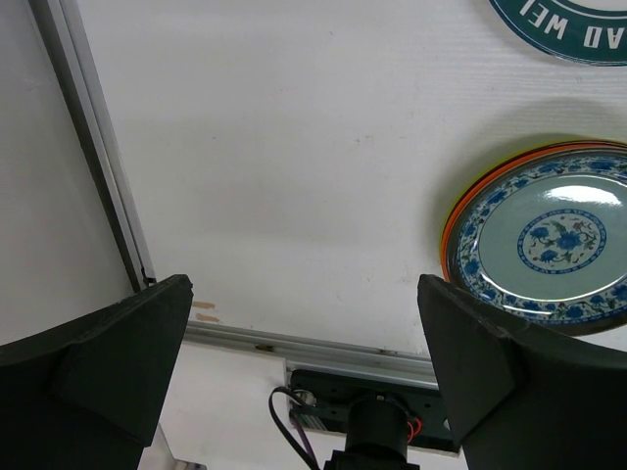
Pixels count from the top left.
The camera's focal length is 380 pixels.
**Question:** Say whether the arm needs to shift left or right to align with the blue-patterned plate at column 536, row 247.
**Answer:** right

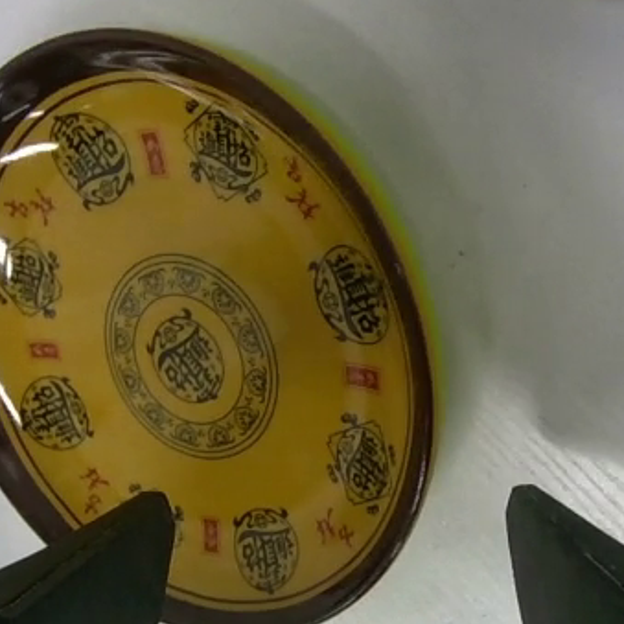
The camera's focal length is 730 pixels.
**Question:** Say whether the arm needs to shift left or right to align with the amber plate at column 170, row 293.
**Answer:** left

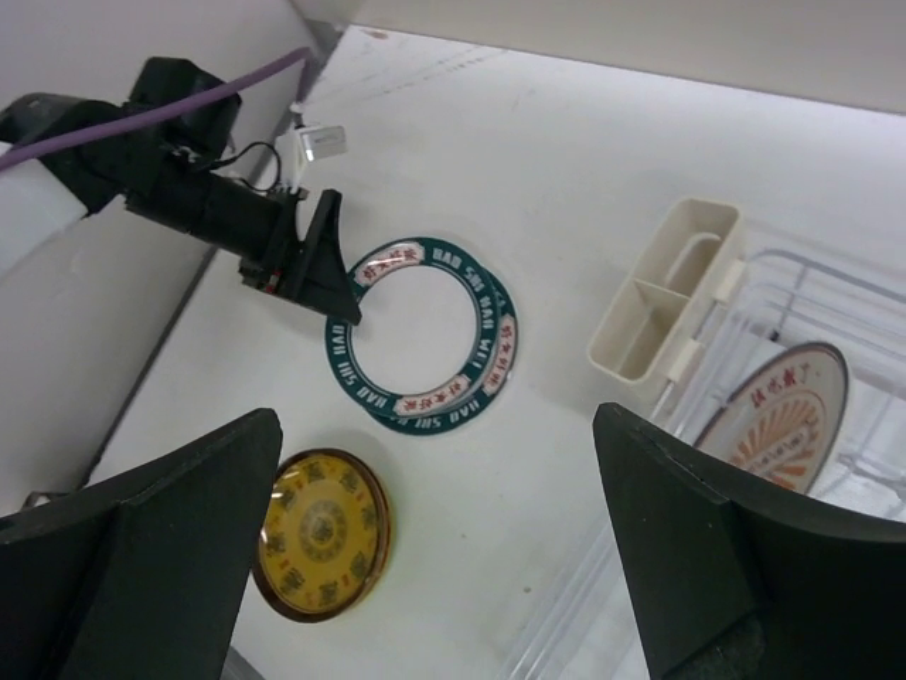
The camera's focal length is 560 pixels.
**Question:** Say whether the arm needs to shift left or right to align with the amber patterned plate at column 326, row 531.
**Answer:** left

